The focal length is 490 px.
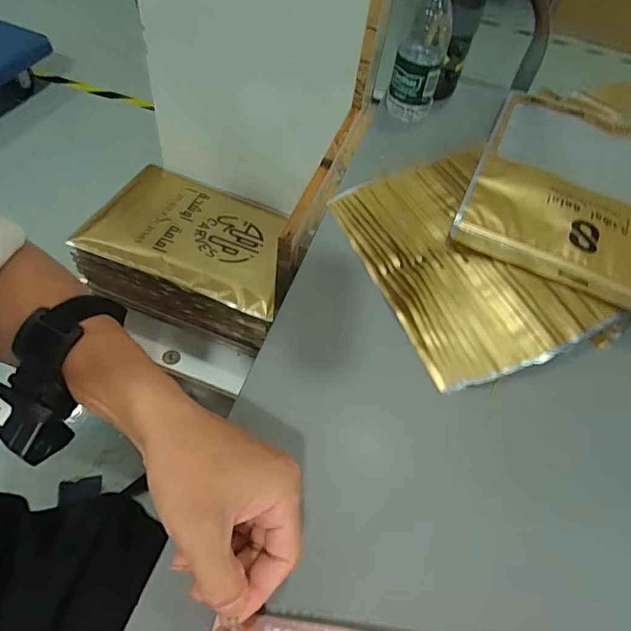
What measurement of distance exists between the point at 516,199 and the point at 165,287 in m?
0.523

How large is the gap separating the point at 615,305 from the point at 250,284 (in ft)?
1.642

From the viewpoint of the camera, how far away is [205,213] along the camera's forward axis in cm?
83.4

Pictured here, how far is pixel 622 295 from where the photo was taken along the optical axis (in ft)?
1.426

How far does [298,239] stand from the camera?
50.2 cm

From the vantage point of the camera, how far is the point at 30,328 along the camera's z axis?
1.037 ft

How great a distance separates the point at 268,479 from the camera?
28.5cm

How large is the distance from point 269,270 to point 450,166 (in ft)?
1.162

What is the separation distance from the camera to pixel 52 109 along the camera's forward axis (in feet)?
5.522

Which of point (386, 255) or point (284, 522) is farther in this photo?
point (386, 255)

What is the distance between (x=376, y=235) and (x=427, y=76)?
9.59 inches

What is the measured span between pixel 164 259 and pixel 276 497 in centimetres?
55.3

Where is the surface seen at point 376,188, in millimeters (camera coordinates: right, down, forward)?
(66, -137, 517)

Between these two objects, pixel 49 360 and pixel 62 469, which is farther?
pixel 62 469

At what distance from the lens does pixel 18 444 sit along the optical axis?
0.305 meters

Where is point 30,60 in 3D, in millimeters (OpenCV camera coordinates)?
(-962, -865, 1647)

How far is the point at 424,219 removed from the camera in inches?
19.10

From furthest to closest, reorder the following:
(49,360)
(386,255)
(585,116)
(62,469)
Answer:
1. (62,469)
2. (585,116)
3. (386,255)
4. (49,360)

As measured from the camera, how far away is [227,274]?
2.511ft

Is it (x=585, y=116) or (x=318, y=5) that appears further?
(x=318, y=5)

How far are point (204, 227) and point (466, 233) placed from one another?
0.484 m

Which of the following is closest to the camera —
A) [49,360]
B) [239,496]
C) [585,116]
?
[239,496]

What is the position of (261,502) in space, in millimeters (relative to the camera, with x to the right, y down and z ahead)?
(-30, 105, 282)
